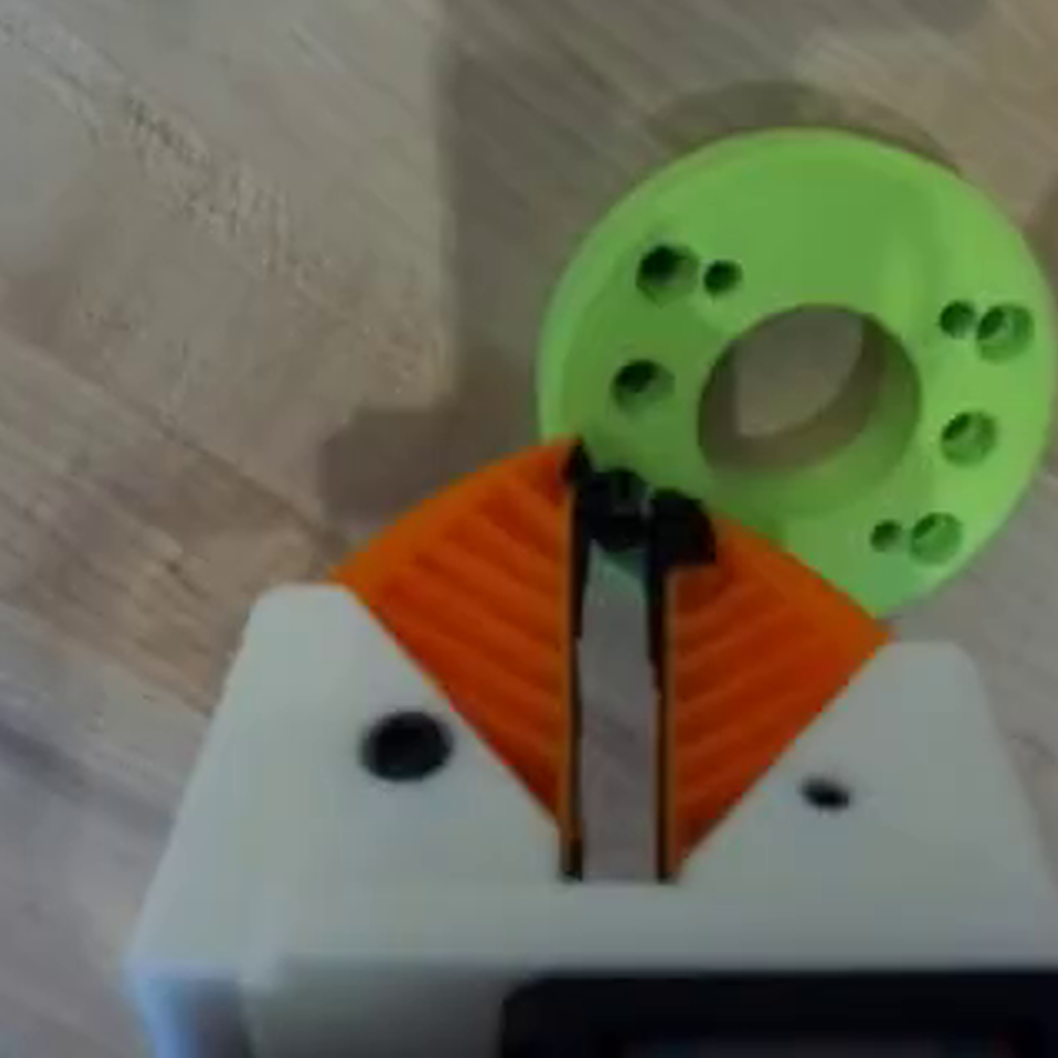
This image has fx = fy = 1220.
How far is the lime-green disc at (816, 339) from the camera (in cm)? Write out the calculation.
True span ≈ 8.4 cm
Edge pixels: (603, 224), (1039, 460)
Apparent span = sqrt((1039 - 603)^2 + (460 - 224)^2) = 496 px
Depth = focal length * true span / apparent span = 1220 * 8.4 / 496 = 20.7 cm
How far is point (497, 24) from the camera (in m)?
0.191
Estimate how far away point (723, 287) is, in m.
0.193
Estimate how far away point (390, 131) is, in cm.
19.5
